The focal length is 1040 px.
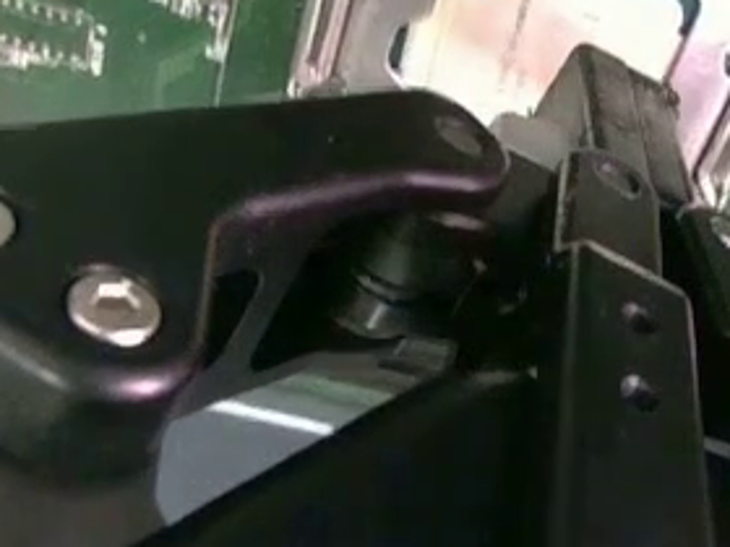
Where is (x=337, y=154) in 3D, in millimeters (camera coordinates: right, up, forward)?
(-3, 12, 103)

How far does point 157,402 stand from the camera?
0.075 m

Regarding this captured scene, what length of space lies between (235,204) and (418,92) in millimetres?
35

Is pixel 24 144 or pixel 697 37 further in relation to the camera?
pixel 697 37

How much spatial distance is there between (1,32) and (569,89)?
106 millimetres

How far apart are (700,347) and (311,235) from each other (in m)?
0.043

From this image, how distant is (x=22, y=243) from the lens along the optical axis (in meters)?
0.079

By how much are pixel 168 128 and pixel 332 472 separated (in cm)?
3.6

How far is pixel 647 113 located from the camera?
0.145m

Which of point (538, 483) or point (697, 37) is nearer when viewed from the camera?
point (538, 483)

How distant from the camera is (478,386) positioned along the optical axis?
0.090 metres

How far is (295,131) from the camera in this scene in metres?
0.103

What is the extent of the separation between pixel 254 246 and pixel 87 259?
0.018m

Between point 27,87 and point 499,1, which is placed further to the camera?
point 27,87

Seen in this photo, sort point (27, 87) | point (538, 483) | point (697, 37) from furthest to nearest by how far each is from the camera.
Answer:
1. point (27, 87)
2. point (697, 37)
3. point (538, 483)

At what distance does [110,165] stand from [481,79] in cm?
10.1

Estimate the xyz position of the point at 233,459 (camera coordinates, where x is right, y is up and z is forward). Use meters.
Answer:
(-0.026, -0.038, 0.226)

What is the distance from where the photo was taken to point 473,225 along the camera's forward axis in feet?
0.371

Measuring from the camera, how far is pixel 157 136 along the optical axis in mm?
94

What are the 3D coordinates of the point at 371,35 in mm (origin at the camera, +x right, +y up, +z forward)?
(1, 41, 177)

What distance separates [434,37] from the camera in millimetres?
175

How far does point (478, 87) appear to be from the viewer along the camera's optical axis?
0.586 feet

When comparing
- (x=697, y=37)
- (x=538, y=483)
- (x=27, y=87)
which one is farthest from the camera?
(x=27, y=87)
